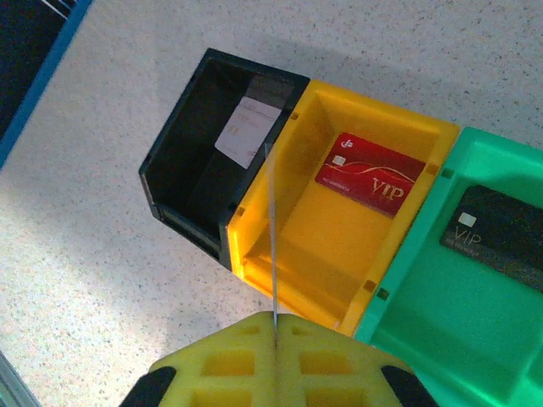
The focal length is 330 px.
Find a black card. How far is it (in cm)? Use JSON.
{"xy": [496, 237], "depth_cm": 25.5}
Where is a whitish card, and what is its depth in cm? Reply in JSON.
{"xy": [248, 131], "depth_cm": 36.6}
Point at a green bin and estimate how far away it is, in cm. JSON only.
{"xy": [424, 331], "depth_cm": 26.4}
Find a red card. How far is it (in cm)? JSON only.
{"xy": [369, 174], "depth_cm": 30.2}
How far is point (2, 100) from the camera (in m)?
0.583
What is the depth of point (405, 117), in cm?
23.5
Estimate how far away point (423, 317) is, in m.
0.267
